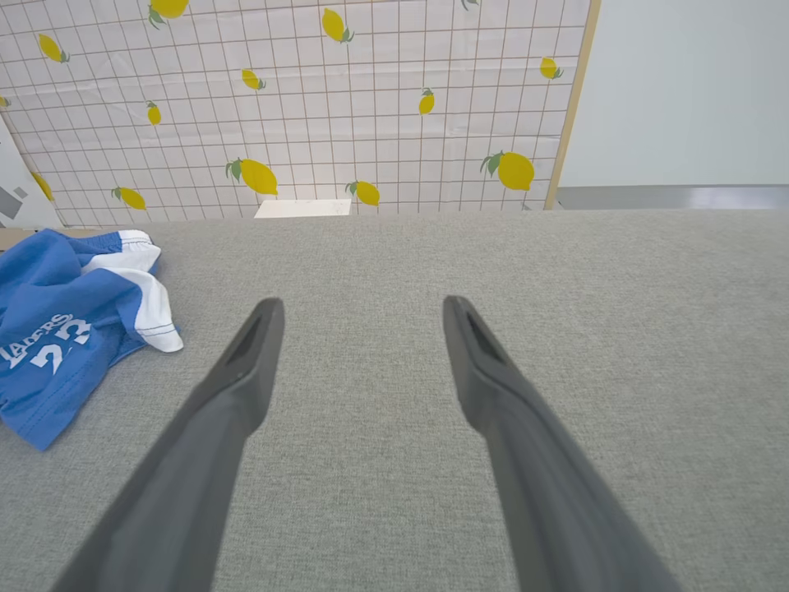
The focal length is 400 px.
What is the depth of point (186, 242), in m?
0.416
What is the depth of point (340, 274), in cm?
34.2
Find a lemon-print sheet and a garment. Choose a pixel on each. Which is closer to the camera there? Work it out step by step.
Lemon-print sheet: pixel (193, 108), depth ≈ 84.6 cm
Garment: pixel (62, 307), depth ≈ 25.0 cm
Compare the depths: 25.0 < 84.6
Closer to the camera: garment
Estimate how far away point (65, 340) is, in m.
0.261
